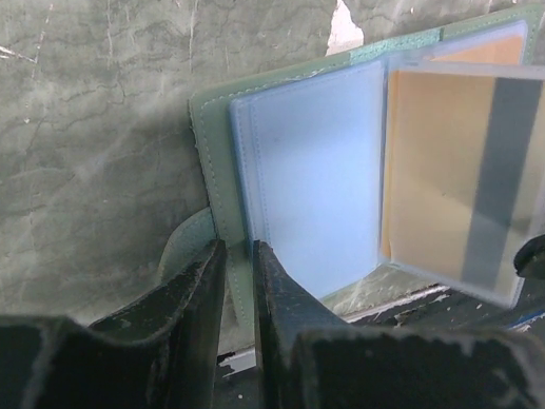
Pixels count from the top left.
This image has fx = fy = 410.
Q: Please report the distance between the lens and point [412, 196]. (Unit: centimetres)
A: 16.9 centimetres
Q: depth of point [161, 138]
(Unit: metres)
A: 0.128 metres
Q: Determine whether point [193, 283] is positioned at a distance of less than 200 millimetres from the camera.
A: yes
